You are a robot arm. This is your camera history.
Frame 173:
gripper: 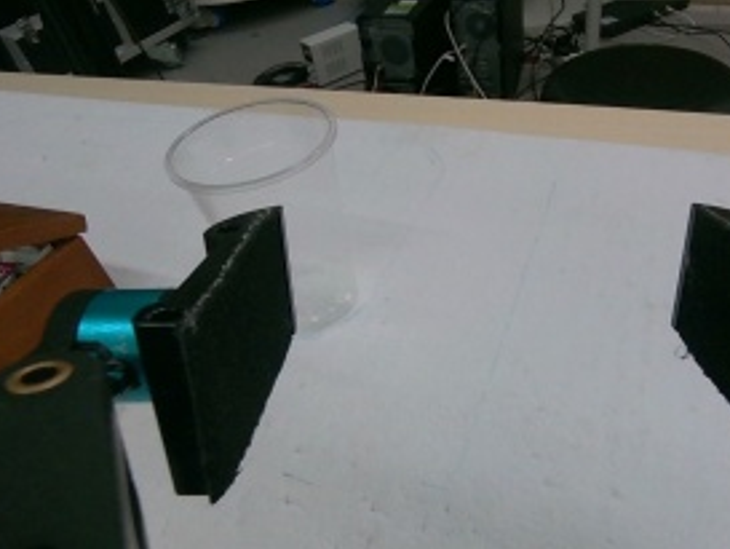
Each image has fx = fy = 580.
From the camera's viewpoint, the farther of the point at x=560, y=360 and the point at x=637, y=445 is the point at x=560, y=360.
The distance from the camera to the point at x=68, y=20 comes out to 133.2 cm.
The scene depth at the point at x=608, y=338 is 24.9 cm.
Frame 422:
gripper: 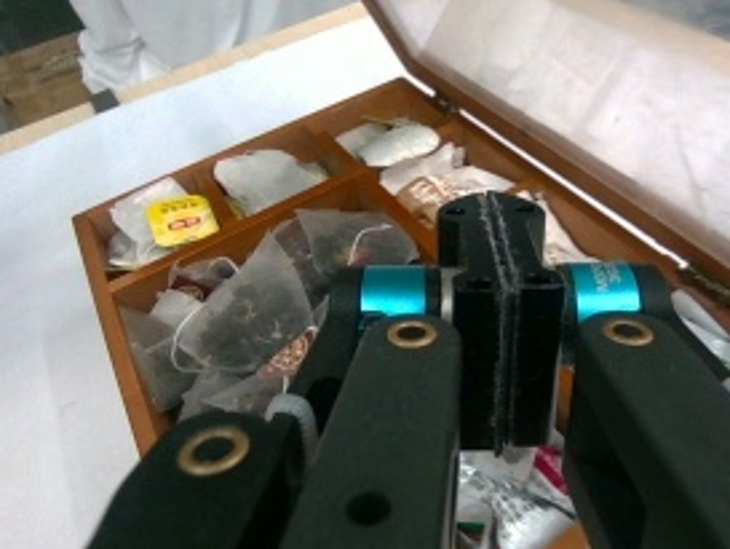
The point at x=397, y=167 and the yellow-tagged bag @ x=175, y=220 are 10.7 cm apart.
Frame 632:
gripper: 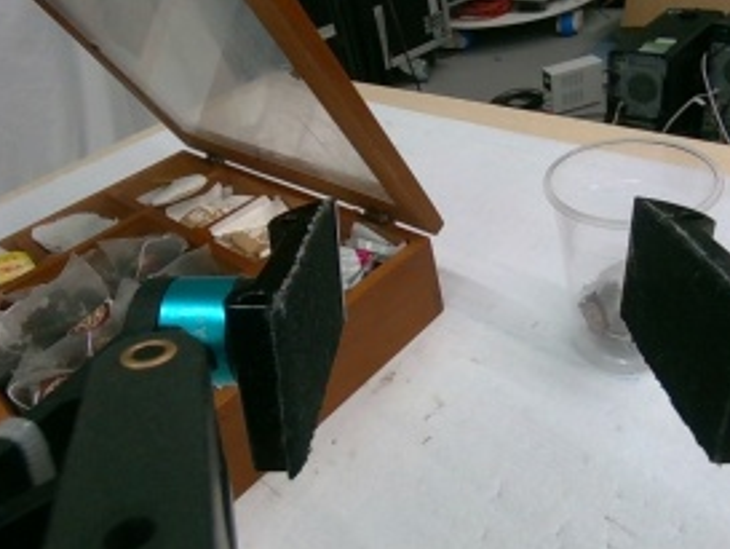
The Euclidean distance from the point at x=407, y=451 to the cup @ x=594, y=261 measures 11.8 cm.
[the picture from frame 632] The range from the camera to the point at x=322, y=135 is 28.2 cm.
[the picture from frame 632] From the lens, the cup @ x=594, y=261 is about 22.8 cm away.
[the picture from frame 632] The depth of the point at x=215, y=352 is 8.6 cm.
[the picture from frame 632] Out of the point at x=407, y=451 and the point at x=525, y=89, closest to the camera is the point at x=407, y=451.
